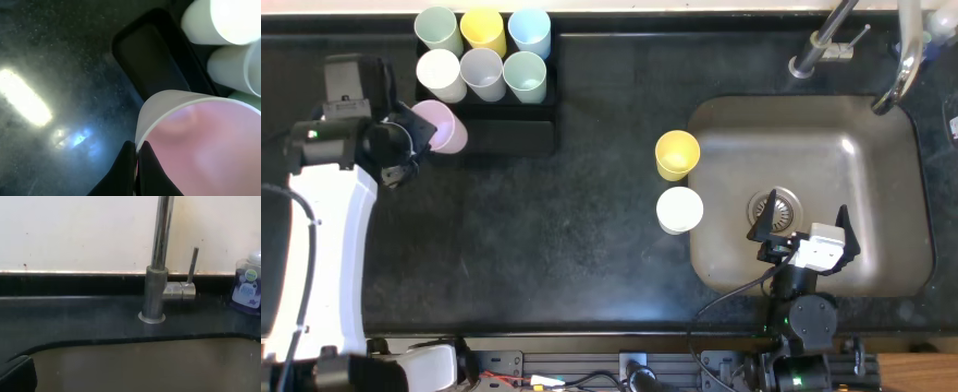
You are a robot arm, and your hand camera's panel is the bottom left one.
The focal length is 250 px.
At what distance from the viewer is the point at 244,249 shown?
21.18 inches

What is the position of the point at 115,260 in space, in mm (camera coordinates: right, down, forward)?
(-27, -66, 496)

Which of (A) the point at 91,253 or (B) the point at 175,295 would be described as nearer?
(B) the point at 175,295

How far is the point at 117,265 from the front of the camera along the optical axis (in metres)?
0.50

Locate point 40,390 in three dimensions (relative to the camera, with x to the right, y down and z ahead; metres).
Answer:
(-0.124, 0.134, 0.364)

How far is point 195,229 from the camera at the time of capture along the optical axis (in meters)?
0.50

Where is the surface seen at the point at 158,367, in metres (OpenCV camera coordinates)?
(0.048, 0.123, 0.418)

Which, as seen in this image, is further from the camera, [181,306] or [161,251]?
[181,306]

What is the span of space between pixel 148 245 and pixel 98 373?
252mm

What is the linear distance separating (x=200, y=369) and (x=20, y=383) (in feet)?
1.29

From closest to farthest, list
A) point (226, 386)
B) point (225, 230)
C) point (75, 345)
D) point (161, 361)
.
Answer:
point (75, 345), point (161, 361), point (226, 386), point (225, 230)

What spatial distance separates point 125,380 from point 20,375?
0.34m

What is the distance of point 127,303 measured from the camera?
0.49 m

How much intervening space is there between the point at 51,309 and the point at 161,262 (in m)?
0.21

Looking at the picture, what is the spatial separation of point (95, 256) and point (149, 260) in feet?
0.35

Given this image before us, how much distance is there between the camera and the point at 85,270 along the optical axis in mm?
496

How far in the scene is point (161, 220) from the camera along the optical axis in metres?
0.37

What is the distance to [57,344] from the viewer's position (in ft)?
1.24

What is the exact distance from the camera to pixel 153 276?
0.40 meters

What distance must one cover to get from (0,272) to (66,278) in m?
0.11

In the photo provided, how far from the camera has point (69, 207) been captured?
1.449ft

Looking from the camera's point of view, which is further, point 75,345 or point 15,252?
point 15,252

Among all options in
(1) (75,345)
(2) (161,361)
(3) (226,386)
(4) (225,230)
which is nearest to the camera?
(1) (75,345)
